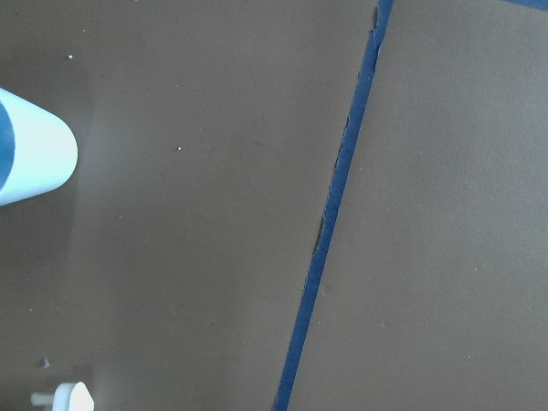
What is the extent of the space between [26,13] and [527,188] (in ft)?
1.227

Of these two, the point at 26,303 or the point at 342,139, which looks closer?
the point at 342,139

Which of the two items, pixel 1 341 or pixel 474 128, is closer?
pixel 474 128

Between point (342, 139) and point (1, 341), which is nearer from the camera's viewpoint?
point (342, 139)

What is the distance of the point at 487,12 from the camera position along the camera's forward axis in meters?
0.284

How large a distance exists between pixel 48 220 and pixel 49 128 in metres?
0.077

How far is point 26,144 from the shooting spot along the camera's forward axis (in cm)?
23.4

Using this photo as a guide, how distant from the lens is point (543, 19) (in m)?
0.283

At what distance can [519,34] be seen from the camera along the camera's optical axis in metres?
0.284

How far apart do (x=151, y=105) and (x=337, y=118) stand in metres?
0.132

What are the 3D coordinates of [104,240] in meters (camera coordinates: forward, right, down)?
(0.310, -0.123, 0.026)

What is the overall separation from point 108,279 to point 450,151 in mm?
262

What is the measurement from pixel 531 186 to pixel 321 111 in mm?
155

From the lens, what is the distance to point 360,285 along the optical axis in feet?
0.989

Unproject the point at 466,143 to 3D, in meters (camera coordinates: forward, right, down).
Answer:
(0.291, 0.134, -0.043)

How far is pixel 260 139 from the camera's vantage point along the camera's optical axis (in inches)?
11.76

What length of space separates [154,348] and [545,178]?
30.4 cm

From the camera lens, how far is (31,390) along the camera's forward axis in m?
0.320

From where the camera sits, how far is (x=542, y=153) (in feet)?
0.947

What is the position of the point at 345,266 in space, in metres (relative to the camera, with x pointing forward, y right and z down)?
(0.301, 0.051, 0.043)

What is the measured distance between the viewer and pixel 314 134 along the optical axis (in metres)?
0.297
